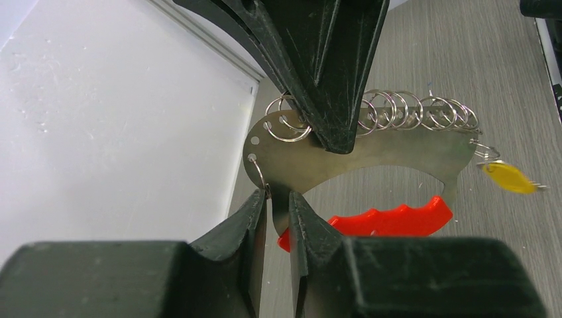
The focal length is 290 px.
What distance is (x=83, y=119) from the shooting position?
63.2cm

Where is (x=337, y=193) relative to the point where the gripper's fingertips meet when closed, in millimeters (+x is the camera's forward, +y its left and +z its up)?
(422, -114, -47)

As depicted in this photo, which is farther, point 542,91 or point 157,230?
point 157,230

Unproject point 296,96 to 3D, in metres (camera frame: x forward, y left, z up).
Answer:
(0.135, -0.007, 0.030)

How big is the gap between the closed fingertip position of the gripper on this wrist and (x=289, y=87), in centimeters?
5.5

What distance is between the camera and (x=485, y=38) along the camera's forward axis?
1.570 ft

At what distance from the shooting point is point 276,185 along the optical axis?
5.80 inches

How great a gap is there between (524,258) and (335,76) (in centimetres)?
36.7

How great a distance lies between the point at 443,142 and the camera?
169 mm

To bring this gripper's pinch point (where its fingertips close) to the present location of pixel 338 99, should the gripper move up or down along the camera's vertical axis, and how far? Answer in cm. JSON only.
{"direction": "up", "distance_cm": 4.7}

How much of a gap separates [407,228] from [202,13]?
0.17 m

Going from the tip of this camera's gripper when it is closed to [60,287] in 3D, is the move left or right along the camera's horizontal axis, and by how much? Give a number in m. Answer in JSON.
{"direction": "left", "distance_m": 0.022}

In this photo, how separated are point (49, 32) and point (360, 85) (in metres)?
0.76

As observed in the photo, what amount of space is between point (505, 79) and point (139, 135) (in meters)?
0.75

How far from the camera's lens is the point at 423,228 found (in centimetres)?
17.5

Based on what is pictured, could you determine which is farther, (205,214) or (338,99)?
(205,214)

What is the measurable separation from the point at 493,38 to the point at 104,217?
82.7 centimetres

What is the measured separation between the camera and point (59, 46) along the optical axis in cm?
62.2

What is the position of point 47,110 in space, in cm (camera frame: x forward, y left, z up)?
(59.0, 48.7, 10.4)

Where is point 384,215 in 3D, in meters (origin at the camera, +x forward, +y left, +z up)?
(0.169, -0.061, -0.032)

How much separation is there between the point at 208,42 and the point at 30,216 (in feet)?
2.10

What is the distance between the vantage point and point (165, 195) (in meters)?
0.73

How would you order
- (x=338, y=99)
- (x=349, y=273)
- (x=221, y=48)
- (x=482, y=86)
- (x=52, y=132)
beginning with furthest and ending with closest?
(x=221, y=48), (x=52, y=132), (x=482, y=86), (x=338, y=99), (x=349, y=273)

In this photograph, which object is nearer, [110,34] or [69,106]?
[69,106]

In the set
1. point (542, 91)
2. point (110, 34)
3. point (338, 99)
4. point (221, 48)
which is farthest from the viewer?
point (221, 48)

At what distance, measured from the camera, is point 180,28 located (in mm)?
837

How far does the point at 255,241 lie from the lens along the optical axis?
3.62 inches
